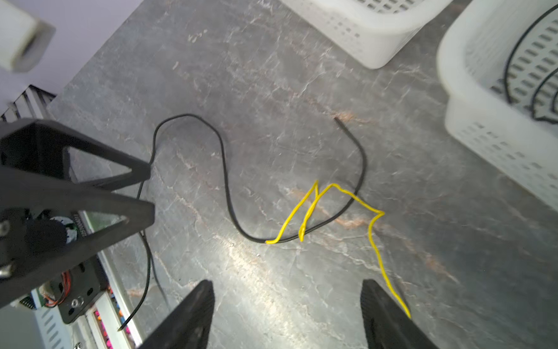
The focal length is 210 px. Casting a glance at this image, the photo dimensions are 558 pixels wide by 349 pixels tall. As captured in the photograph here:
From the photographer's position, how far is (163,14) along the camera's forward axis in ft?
1.21

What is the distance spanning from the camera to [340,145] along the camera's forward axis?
24.1 cm

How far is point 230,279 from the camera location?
9.81 inches

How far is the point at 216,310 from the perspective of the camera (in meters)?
0.25

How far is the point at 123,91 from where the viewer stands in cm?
35.9

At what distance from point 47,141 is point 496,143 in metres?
0.34

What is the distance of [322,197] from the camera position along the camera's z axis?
0.775 feet

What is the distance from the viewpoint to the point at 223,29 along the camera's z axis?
1.063ft

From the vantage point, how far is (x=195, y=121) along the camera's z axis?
30.6cm

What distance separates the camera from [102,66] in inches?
15.21

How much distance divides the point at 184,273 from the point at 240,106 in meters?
0.21

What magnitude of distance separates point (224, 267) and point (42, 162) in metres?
0.18

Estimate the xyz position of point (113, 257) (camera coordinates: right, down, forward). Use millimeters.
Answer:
(-226, 105, 302)

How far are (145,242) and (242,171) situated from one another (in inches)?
6.23

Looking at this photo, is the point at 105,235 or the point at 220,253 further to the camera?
the point at 220,253

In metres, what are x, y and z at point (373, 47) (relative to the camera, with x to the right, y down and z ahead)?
(0.087, -0.110, 0.191)

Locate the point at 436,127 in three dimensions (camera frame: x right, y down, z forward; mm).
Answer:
(165, -47, 216)

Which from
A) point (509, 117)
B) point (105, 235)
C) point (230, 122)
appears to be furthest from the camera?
point (230, 122)

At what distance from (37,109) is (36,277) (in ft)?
1.53

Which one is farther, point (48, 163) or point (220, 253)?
point (220, 253)

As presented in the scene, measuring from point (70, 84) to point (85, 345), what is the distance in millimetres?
400

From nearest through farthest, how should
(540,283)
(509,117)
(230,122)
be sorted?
(509,117) → (540,283) → (230,122)

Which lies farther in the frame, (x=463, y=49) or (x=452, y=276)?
(x=452, y=276)
